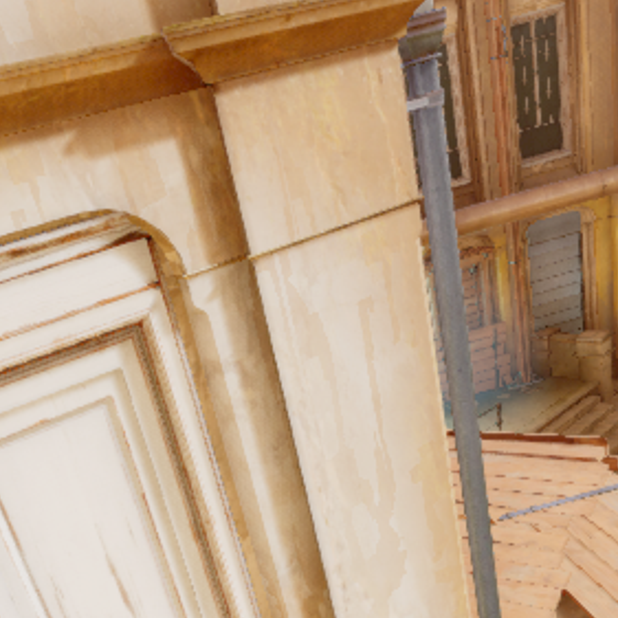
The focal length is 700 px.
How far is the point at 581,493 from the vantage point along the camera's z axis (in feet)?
24.3

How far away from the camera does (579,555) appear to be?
6.46m

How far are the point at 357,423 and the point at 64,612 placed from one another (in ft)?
5.90

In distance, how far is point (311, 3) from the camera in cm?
317

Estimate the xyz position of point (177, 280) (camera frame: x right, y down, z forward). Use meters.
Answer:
(-0.63, -0.11, 3.31)

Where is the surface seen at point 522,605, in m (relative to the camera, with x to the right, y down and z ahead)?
(1.82, 2.58, 5.91)

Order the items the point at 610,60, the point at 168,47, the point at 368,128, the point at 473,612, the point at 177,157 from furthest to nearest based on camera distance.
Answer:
the point at 610,60, the point at 473,612, the point at 368,128, the point at 177,157, the point at 168,47

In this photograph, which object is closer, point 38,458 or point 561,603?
point 38,458

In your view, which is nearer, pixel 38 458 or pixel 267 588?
pixel 38 458

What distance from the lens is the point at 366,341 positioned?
3.70m

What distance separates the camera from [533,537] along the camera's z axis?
269 inches

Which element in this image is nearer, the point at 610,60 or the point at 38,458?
the point at 38,458

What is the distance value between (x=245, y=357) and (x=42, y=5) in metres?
1.68

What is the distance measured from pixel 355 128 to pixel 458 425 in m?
1.95

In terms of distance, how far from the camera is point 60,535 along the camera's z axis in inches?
125

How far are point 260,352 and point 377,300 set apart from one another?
2.21 feet

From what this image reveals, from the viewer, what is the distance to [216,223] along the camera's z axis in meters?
3.28

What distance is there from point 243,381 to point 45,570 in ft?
4.42

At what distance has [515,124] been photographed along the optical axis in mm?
15740

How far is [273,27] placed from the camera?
3101mm

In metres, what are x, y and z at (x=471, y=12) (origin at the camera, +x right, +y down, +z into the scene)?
(2.90, -5.30, 14.96)

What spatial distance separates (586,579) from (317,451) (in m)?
3.83

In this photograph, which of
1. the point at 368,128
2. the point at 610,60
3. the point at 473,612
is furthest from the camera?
the point at 610,60
